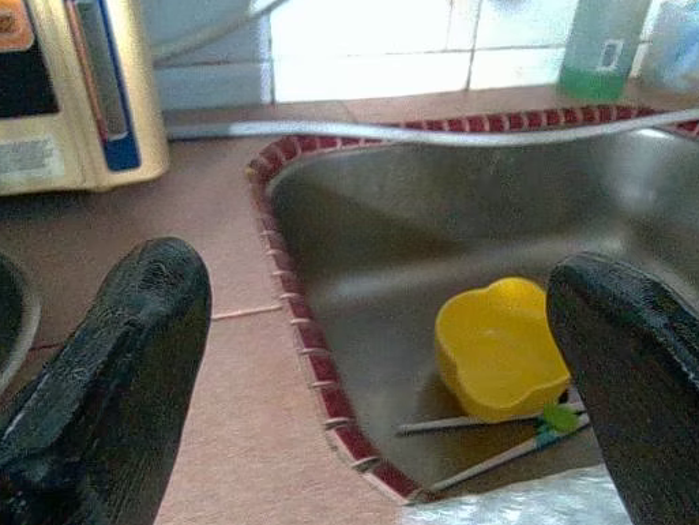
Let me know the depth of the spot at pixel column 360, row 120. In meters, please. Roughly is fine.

The camera is 0.45 m from the spot at pixel column 360, row 120.

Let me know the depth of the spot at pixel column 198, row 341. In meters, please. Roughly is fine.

The camera is 0.09 m from the spot at pixel column 198, row 341.

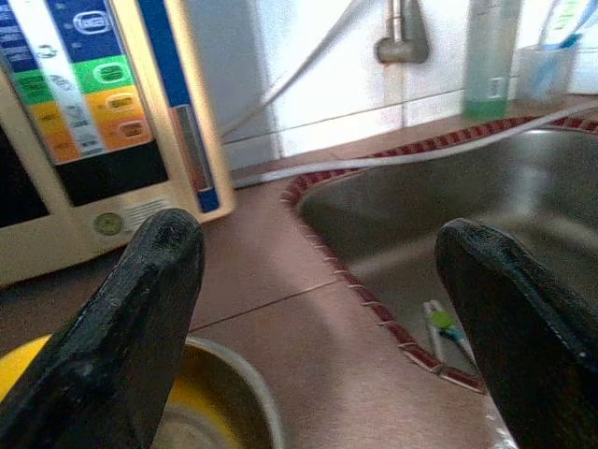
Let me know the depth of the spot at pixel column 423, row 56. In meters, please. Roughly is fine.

The camera is 0.44 m from the spot at pixel column 423, row 56.

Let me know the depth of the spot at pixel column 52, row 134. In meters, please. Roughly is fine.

The camera is 0.24 m from the spot at pixel column 52, row 134.

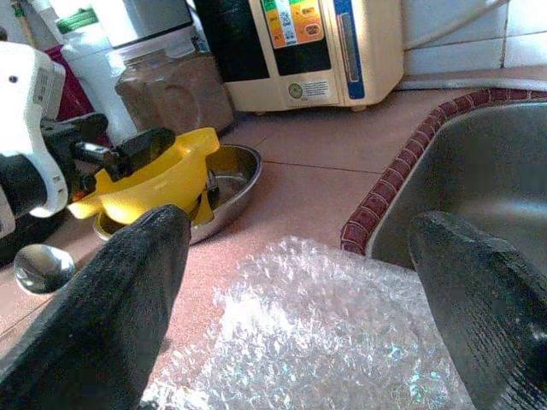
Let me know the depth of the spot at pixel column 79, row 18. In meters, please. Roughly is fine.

The camera is 0.46 m from the spot at pixel column 79, row 18.

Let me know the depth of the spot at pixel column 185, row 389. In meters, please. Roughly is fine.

The camera is 0.16 m from the spot at pixel column 185, row 389.

